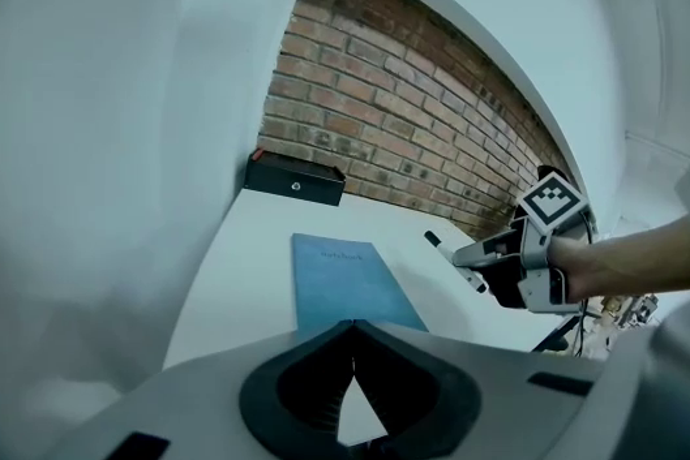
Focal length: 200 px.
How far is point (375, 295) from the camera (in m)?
0.256
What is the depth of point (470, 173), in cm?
79.1
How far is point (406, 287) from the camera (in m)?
0.310
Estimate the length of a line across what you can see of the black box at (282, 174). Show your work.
Real size ≈ 23.8 cm
Edges: (247, 167), (343, 188)
Size in the image = √((343 − 247)² + (188 − 167)²) = 98 px
